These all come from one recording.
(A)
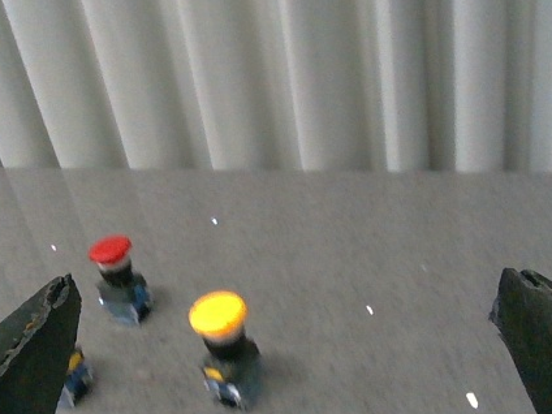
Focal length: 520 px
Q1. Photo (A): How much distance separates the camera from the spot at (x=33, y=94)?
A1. 78.3 centimetres

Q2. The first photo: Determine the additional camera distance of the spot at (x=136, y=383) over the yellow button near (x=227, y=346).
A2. 6.0 centimetres

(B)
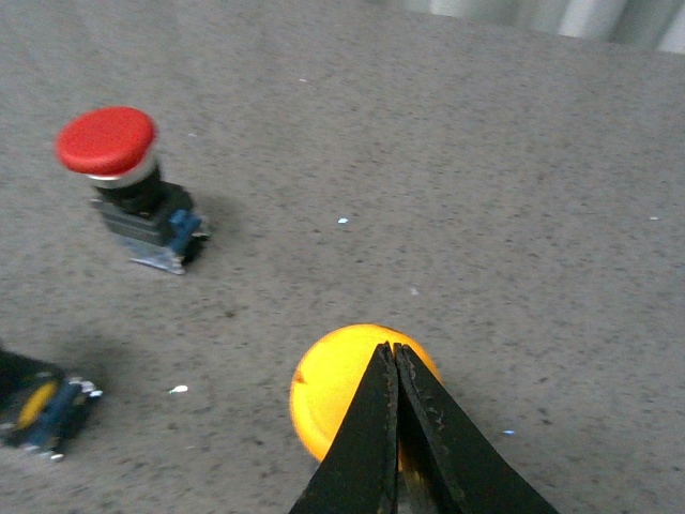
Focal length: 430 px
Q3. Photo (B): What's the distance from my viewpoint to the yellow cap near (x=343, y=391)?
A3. 10.6 centimetres

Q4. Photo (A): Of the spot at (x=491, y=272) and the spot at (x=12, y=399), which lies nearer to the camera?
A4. the spot at (x=12, y=399)

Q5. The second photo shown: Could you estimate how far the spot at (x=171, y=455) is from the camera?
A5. 17.0 centimetres

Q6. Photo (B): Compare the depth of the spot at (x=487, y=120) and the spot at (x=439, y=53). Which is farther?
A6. the spot at (x=439, y=53)

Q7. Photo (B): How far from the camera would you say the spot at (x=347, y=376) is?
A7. 10.8 centimetres

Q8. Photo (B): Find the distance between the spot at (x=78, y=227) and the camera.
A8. 24.0 centimetres

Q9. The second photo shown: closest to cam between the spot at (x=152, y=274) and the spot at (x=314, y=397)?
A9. the spot at (x=314, y=397)

